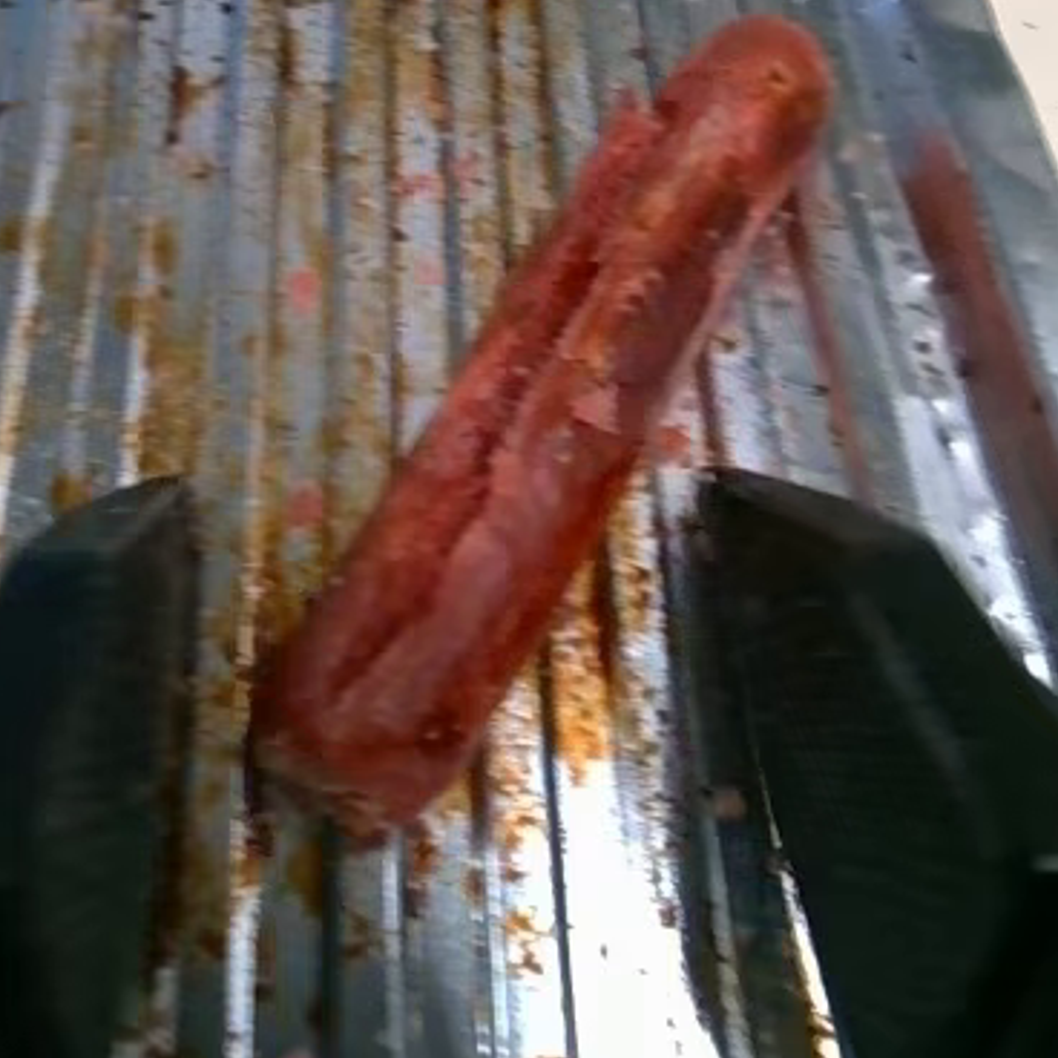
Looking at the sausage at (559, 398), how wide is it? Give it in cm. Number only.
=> 1.7
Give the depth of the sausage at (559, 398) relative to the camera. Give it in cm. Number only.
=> 9.6
